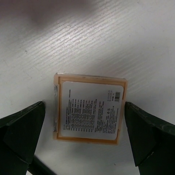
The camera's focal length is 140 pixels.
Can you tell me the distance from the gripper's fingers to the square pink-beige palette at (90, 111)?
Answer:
Approximately 10 mm.
